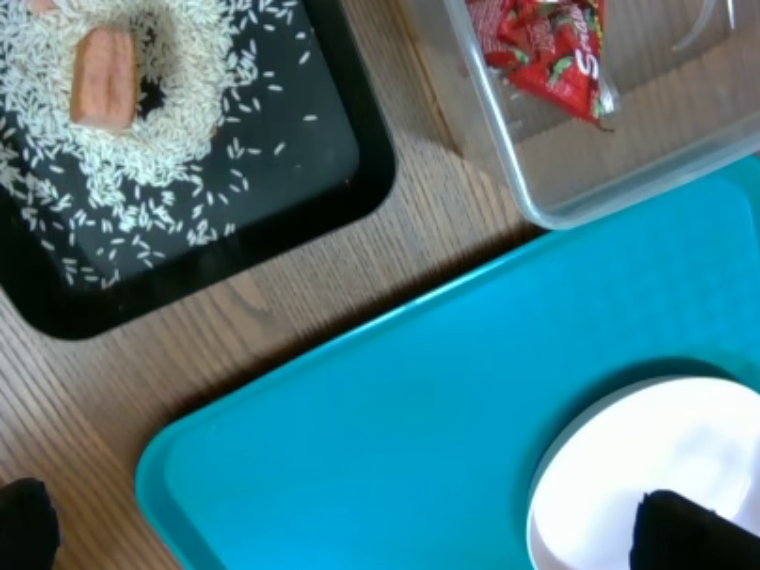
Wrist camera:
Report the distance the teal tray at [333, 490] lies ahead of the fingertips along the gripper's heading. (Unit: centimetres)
Estimated 21.9 centimetres.
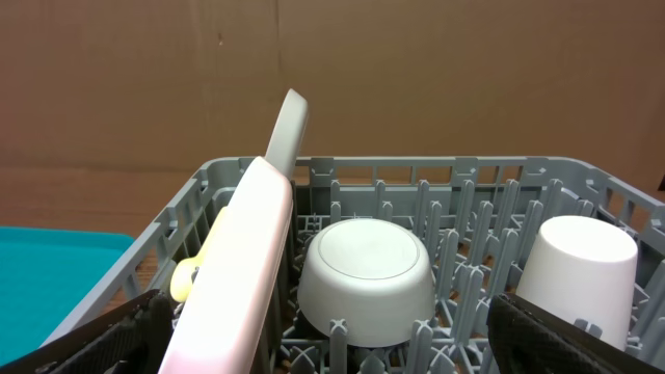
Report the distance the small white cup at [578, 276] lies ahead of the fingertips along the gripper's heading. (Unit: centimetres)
Estimated 10.9 centimetres.
